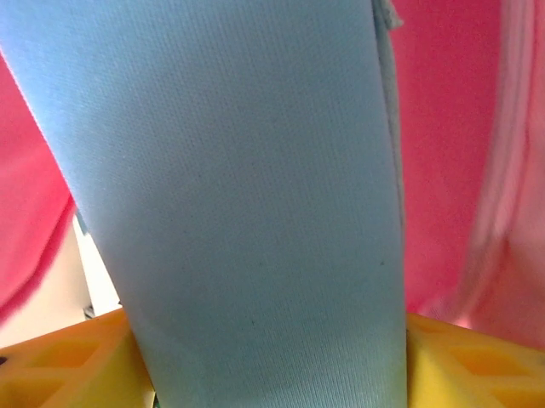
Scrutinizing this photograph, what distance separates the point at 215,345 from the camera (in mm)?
63

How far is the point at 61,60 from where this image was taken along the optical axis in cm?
5.0

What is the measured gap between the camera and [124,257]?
60 millimetres

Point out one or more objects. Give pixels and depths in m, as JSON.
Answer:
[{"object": "pale blue fabric pouch", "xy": [255, 195], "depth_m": 0.056}]

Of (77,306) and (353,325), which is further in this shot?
(77,306)

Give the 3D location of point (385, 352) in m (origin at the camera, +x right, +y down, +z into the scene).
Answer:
(0.023, 0.030, 0.068)

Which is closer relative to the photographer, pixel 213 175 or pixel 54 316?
pixel 213 175

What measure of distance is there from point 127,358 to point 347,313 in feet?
0.149

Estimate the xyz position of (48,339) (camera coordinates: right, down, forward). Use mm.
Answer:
(-48, 29, 71)

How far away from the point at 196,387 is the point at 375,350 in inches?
1.45

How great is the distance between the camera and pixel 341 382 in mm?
66

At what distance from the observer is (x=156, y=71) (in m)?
0.050

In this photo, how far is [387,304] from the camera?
6.5 cm

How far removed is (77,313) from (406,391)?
31.99 inches

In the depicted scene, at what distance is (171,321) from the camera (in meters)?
0.063

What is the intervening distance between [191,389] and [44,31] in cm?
6.8

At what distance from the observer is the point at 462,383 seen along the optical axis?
0.186 feet

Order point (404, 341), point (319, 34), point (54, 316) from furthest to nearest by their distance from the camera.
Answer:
point (54, 316), point (404, 341), point (319, 34)
